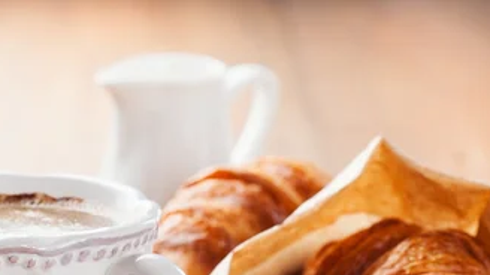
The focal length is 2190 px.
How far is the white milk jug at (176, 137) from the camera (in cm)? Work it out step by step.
Edges: (95, 81), (278, 81)
True span ≈ 8.5 cm
Apparent span = 278 - 95 = 183 px
Distance from the camera = focal length × true span / apparent span = 2190 × 8.5 / 183 = 101.7 cm
